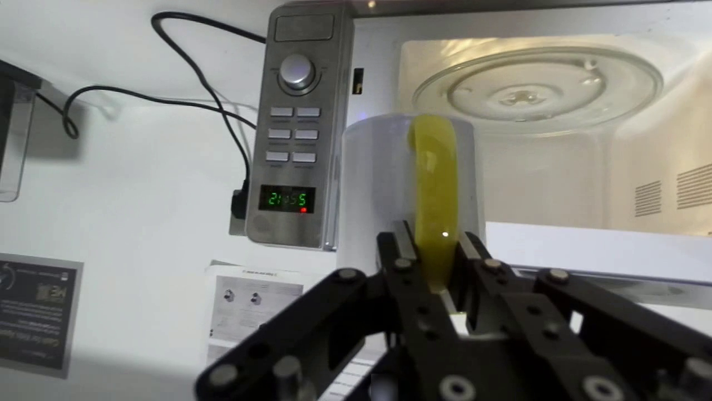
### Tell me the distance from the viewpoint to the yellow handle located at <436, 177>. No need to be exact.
6 inches from the camera.

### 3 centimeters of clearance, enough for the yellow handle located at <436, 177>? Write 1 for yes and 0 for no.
1

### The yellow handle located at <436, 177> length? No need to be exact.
That's around 3 inches.

